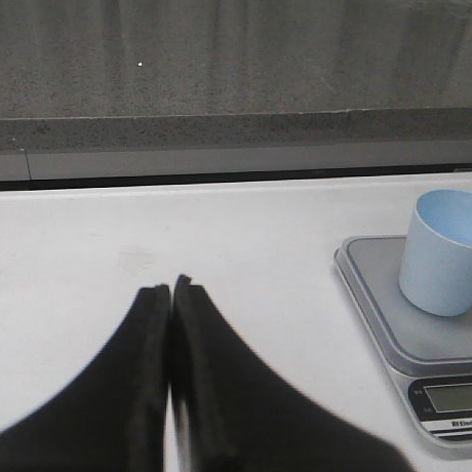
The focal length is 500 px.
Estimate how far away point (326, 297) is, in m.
0.475
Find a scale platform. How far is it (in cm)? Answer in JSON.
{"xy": [439, 358], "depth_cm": 37.8}
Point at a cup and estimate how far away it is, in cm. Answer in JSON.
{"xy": [450, 251], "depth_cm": 36.5}
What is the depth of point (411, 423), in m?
0.373
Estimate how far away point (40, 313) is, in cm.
45.1
